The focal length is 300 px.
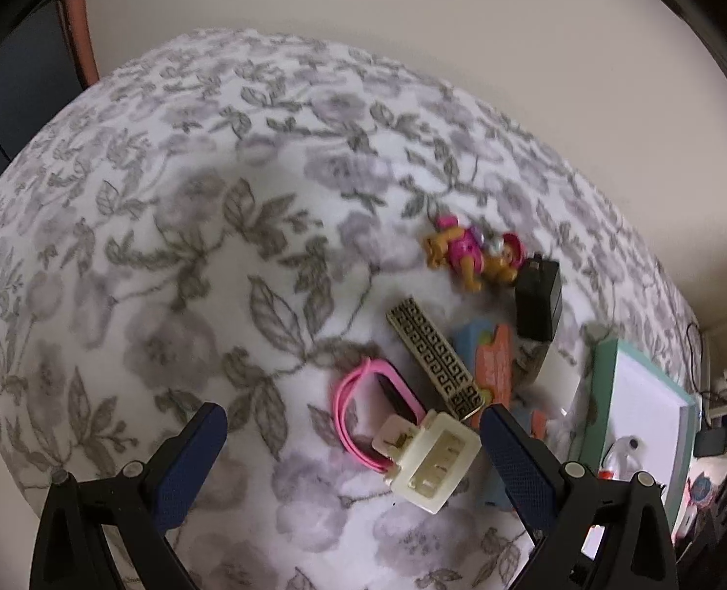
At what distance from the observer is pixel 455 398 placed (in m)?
0.150

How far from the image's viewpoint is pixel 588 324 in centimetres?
22.4

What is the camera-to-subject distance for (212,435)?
88 mm

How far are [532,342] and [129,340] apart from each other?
29.1 cm

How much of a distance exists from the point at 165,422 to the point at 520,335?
0.825 feet

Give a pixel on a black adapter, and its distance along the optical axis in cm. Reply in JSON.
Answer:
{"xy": [538, 298], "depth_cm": 17.0}

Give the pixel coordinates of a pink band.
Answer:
(353,400)

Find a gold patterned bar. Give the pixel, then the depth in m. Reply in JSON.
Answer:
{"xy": [433, 358], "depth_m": 0.161}

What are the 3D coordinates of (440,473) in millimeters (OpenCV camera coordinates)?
(41, 92, 133)

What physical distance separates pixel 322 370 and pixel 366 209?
0.123m

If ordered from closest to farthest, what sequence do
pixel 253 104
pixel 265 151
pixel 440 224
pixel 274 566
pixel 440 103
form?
1. pixel 274 566
2. pixel 440 224
3. pixel 265 151
4. pixel 253 104
5. pixel 440 103

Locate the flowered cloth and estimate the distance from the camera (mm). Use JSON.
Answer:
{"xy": [157, 288], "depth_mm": 168}

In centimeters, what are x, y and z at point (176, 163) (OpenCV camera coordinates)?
(-16.3, -12.2, 21.1)

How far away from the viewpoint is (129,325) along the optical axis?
0.155 meters

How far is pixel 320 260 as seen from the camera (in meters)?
0.197

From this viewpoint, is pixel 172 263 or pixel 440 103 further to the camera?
pixel 440 103

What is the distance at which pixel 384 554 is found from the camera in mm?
131

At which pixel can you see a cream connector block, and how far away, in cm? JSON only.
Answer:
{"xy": [433, 466], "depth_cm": 13.5}

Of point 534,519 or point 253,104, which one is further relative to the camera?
point 253,104

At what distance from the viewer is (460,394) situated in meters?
0.150

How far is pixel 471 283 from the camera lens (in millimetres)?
192

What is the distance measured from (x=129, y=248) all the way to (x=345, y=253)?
0.166 meters
